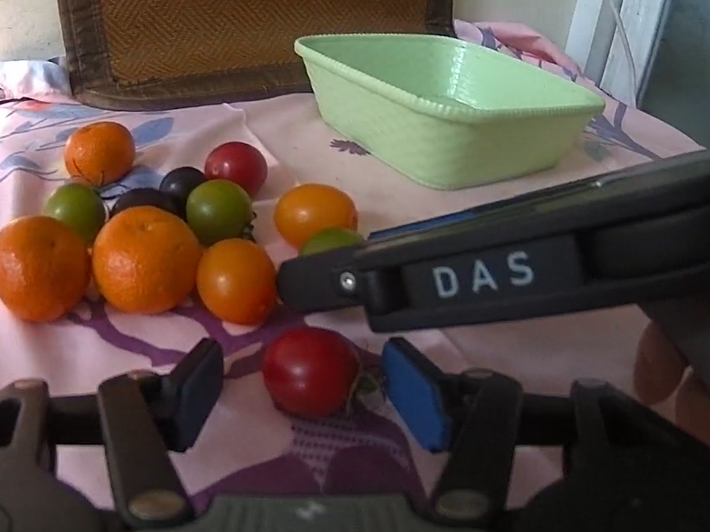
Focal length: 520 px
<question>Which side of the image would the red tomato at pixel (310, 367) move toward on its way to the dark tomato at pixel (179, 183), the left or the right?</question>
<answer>Left.</answer>
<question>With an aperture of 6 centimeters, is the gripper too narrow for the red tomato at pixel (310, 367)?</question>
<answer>Nope.</answer>
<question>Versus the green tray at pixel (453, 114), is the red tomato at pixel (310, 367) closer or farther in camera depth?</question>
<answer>Closer.</answer>
